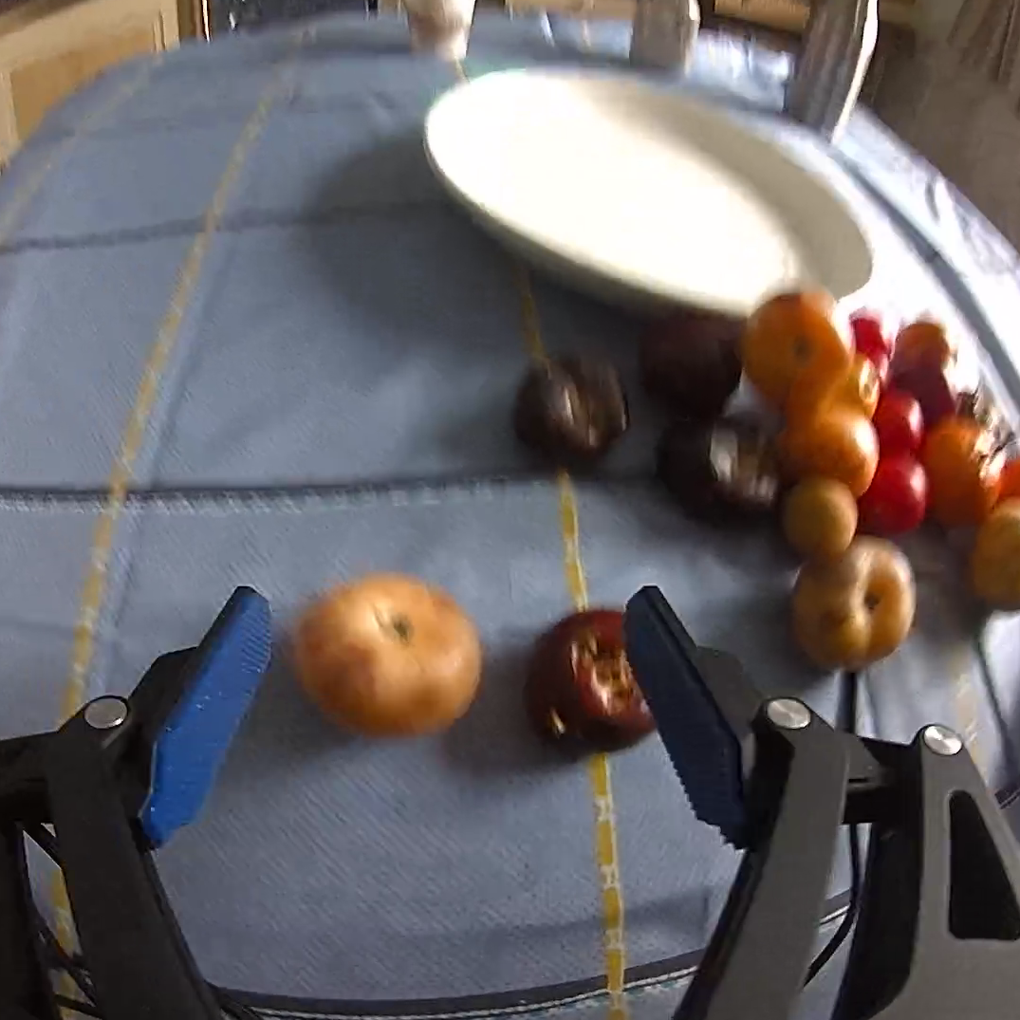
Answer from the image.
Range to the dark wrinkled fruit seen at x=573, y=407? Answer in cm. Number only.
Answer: 19.0
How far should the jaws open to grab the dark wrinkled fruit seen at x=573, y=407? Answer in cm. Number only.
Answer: 3.9
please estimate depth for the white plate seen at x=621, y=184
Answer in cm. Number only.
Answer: 30.2
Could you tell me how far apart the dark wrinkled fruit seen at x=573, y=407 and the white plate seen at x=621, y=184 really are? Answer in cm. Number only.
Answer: 18.8
